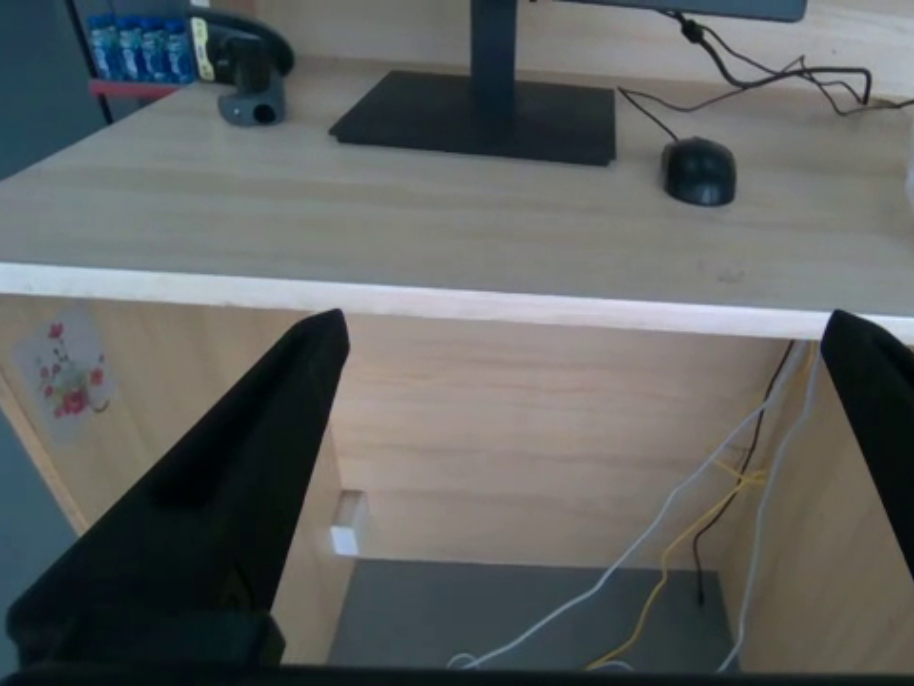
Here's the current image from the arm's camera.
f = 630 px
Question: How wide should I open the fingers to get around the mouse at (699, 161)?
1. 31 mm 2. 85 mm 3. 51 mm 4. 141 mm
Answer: 3

